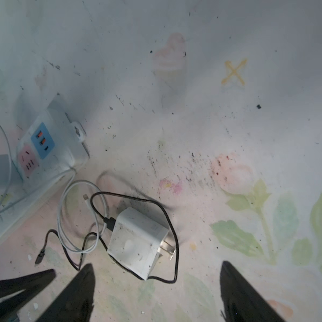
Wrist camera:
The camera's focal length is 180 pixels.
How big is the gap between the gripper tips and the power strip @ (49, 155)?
205 mm

